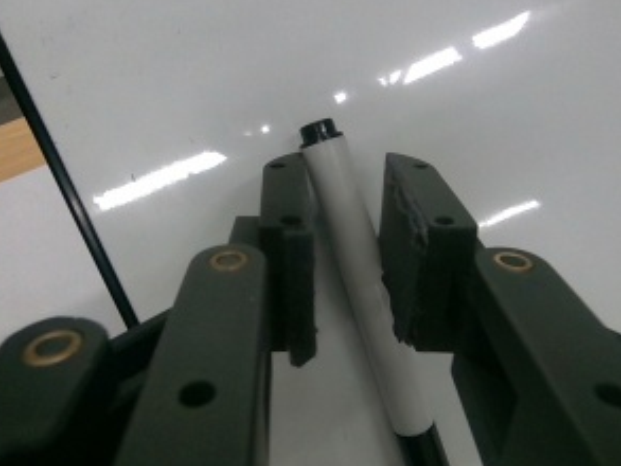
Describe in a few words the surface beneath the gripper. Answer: A glossy white surface
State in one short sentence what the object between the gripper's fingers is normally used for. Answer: It is normally used for writing or drawing.
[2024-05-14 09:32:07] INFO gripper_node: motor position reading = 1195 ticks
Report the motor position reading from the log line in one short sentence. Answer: The motor position reading is 1195 ticks.
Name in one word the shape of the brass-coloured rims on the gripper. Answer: Round
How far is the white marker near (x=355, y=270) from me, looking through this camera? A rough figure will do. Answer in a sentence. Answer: The picture puts the white marker near (x=355, y=270) at a depth of 10 cm.
